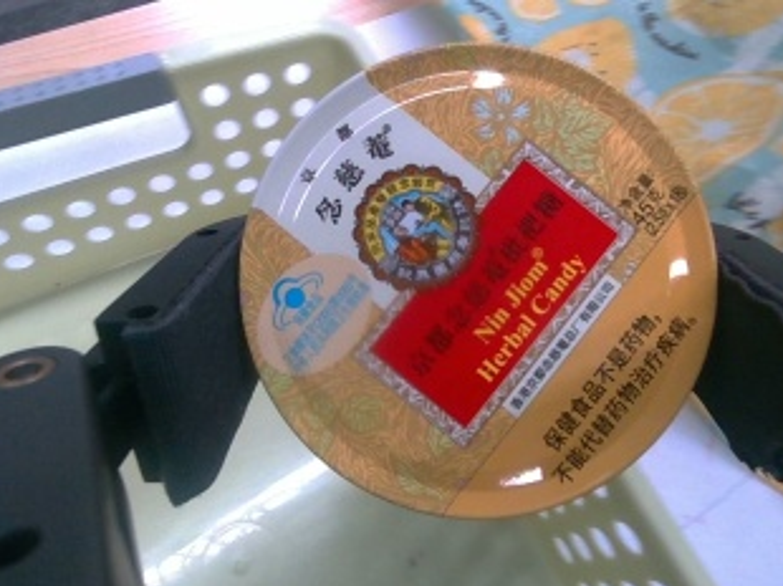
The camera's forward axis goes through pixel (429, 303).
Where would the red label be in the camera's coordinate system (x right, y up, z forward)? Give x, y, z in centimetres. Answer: [0.5, -0.3, 6.9]
